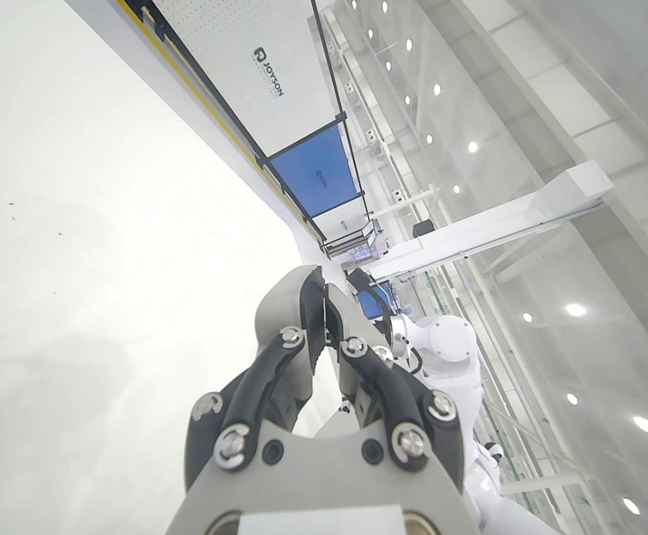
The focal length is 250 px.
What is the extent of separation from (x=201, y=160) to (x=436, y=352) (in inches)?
20.24

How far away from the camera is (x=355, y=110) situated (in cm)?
545.3

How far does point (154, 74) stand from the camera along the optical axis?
1453 millimetres

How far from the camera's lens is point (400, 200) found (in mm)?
5031

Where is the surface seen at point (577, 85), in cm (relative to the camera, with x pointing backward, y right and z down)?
(-283.4, 300.8, -216.6)

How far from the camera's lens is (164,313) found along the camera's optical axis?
245 mm

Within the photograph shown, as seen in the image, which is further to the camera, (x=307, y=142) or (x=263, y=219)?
(x=307, y=142)

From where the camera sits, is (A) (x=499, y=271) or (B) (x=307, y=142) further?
(A) (x=499, y=271)

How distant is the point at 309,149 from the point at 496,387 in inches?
204.96

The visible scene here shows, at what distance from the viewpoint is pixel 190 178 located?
38.6 centimetres

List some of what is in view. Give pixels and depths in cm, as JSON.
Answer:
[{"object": "bare white tabletop", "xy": [97, 201], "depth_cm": 22.7}]

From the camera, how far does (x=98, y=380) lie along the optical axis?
16.9 centimetres

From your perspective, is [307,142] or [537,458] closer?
[307,142]

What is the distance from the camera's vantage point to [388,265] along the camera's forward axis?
3675mm

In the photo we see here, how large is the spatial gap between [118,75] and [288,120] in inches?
86.20

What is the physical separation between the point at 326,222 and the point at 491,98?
124.33 inches

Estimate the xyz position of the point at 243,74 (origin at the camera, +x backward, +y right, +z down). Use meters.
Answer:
(-1.855, -0.604, -1.436)

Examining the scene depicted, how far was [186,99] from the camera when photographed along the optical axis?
1682mm
